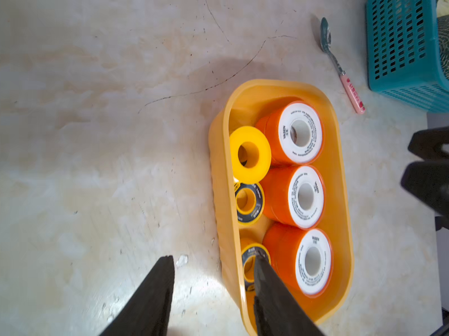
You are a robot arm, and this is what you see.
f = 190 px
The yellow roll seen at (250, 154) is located 14 cm from the end effector's fingertips.
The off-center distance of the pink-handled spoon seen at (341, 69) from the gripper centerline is 24 cm to the right.
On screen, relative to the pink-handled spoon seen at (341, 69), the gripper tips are lower.
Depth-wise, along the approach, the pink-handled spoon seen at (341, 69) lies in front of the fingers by 31 cm.
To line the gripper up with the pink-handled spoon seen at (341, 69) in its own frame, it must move 7 cm up.
